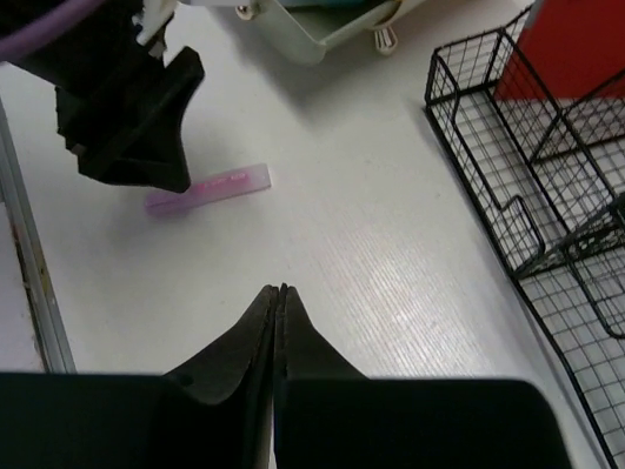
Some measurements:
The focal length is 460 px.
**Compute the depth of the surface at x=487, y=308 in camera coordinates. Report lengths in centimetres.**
36.8 cm

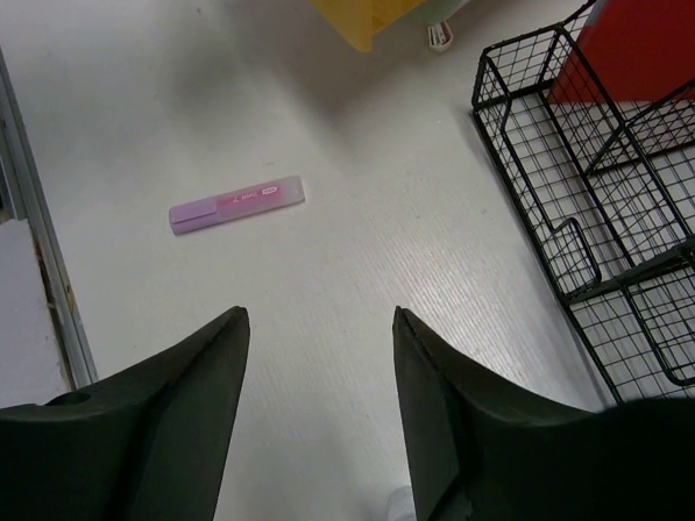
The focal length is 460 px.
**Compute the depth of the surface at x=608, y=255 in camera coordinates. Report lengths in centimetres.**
35.1 cm

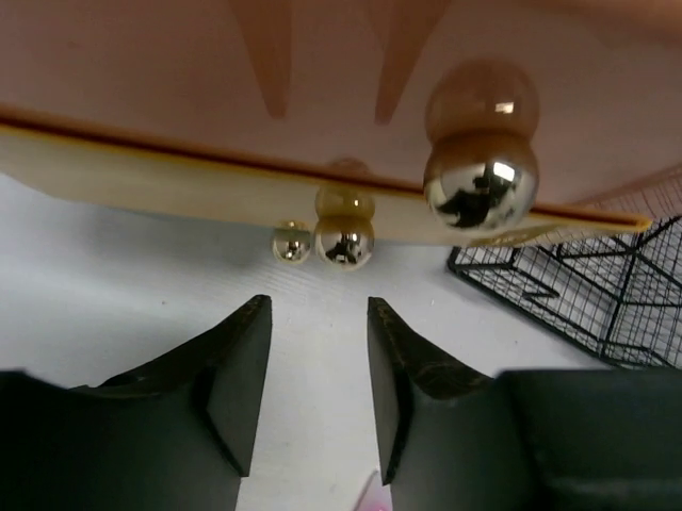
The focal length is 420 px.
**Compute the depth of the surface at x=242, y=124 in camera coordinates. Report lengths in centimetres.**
8.9 cm

